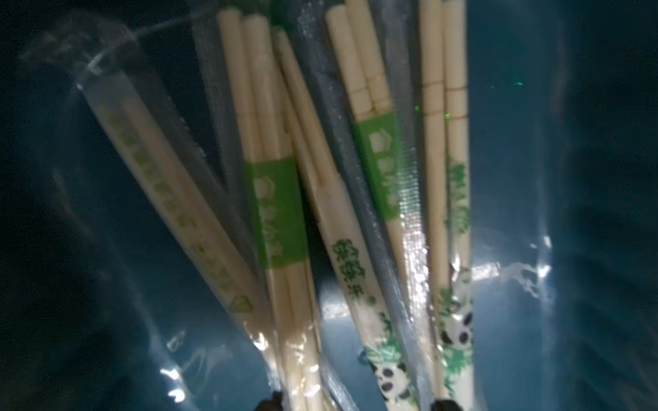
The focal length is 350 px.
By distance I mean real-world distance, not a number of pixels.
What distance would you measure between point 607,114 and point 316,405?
112 mm

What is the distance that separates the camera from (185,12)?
86 mm

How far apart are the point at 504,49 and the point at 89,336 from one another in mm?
131

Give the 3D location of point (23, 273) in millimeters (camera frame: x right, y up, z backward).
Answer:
(-68, -15, -83)

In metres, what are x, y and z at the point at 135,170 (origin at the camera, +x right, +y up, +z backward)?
(-0.046, 0.008, -0.089)

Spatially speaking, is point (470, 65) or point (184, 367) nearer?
point (470, 65)

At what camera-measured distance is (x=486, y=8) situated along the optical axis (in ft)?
0.29

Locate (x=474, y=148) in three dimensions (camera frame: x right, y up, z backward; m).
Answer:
(0.043, 0.016, -0.098)

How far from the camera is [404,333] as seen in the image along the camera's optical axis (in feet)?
0.36

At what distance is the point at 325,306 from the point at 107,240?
0.213 ft

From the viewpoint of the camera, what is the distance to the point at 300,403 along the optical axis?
10.4 cm

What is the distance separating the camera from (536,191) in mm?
103

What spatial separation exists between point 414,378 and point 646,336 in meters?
0.07

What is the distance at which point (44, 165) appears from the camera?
8.9 centimetres

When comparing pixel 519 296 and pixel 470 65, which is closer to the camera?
pixel 470 65

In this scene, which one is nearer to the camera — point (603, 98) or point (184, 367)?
point (603, 98)

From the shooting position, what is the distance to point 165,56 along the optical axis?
89 millimetres

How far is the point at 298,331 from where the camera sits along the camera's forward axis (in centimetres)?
9.8

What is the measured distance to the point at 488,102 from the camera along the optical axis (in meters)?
0.09

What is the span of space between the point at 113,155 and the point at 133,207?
0.54 inches

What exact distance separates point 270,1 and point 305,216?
51mm
